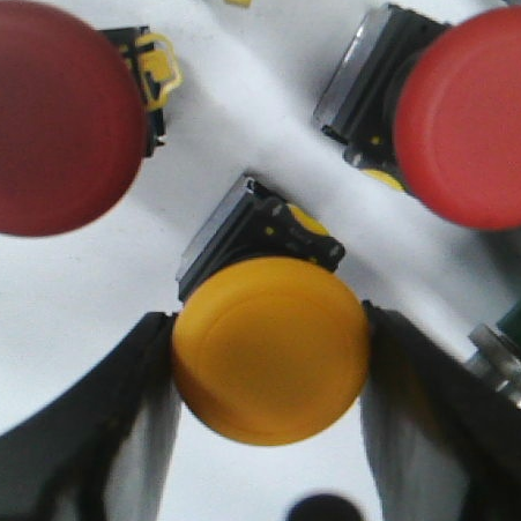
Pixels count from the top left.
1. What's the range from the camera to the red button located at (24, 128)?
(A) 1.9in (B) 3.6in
B
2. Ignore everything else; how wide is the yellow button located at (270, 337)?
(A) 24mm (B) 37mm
B
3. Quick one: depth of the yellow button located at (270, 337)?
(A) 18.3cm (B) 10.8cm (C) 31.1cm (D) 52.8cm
B
